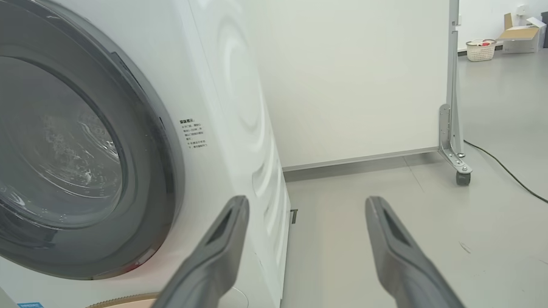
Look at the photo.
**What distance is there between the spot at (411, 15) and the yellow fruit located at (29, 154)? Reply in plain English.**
I can't find the yellow fruit in this picture.

**Point to the caster, then give the depth in m.**
(462, 177), 0.938 m

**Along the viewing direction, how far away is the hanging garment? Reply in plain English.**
I don't see the hanging garment anywhere in the frame.

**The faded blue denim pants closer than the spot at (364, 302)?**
I can't see the faded blue denim pants here.

